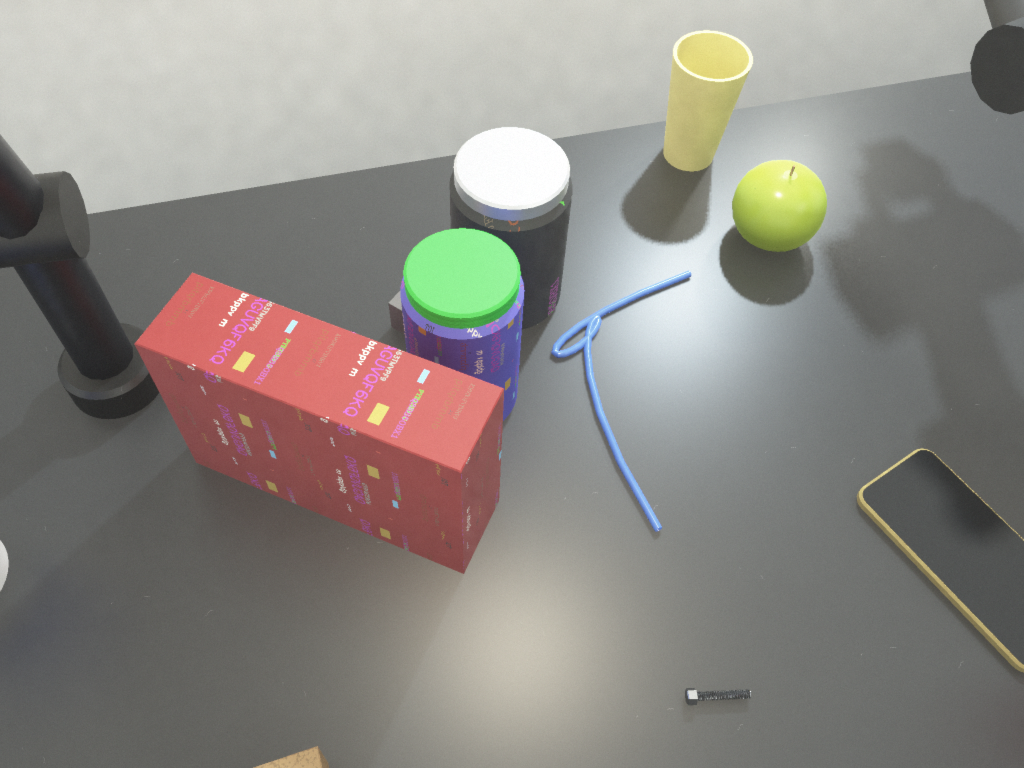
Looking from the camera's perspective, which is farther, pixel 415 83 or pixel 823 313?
pixel 415 83

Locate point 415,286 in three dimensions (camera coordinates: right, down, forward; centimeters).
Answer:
(-6.1, -6.2, 58.9)

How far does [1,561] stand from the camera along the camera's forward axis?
0.623m

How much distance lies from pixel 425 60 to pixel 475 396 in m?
0.725

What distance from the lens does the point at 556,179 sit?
0.652 meters

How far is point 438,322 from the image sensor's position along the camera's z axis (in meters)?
0.587

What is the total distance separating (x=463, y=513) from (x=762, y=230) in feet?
1.236

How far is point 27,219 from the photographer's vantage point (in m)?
0.535

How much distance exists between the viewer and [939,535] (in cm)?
65.8

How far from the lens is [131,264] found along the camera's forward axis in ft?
2.564

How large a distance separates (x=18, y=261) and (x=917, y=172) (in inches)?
29.86

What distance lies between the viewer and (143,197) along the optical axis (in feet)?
3.927

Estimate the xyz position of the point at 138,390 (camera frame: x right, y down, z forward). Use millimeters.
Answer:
(-275, 5, 683)

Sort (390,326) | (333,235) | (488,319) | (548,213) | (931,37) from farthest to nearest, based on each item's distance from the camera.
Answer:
(931,37) > (333,235) > (390,326) > (548,213) > (488,319)

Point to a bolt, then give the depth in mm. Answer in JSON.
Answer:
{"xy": [714, 695], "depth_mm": 592}

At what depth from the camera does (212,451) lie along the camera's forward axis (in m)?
0.647

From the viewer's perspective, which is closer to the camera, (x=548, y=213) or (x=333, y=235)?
(x=548, y=213)

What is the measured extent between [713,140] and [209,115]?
2.056 ft
